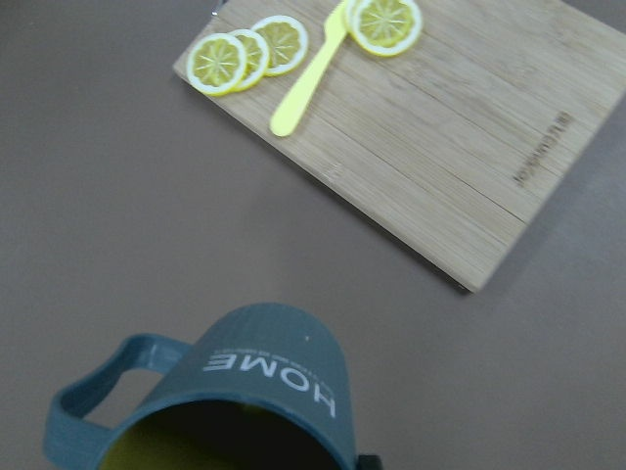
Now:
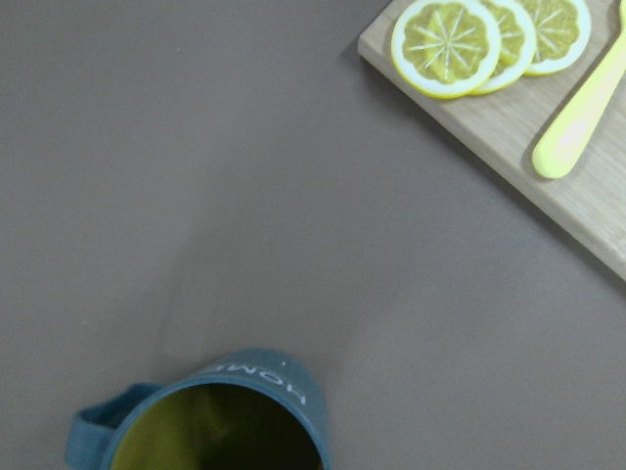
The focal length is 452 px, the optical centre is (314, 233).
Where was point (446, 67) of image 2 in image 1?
[217, 76]
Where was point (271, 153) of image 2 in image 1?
[127, 143]
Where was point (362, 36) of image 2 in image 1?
[173, 65]
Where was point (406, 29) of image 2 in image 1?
[194, 58]
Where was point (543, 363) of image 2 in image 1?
[293, 257]
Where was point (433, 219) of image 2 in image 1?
[224, 173]
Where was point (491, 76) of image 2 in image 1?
[243, 79]
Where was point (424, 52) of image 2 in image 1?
[205, 70]
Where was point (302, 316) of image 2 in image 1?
[143, 240]
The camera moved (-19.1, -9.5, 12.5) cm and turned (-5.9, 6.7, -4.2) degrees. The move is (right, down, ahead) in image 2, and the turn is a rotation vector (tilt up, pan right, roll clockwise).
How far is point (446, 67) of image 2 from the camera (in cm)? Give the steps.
Same point in image 1: (217, 76)
Lens distortion: small
Corrected for the turn = (217, 76) rotated by (5.9, -6.7, 4.2) degrees = (169, 6)
Disparity in x = 169 - 446 = -277 px
Pixels from centre = 169 - 314 = -145 px
Depth = (focal length * move right - pixels from centre * move ahead) / disparity = (452 * (-19.1) - (-145) * 12.5) / (-277) = (-8633.2 - (-1812.5)) / (-277) = -6820.7 / (-277) = 24.6 cm
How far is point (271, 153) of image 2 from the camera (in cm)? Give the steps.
Same point in image 1: (127, 143)
Lens distortion: small
Corrected for the turn = (127, 143) rotated by (5.9, -6.7, 4.2) degrees = (65, 70)
Disparity in x = 65 - 271 = -206 px
Pixels from centre = 65 - 314 = -249 px
Depth = (focal length * move right - pixels from centre * move ahead) / disparity = (452 * (-19.1) - (-249) * 12.5) / (-206) = (-8633.2 - (-3112.5)) / (-206) = -5520.7 / (-206) = 26.8 cm
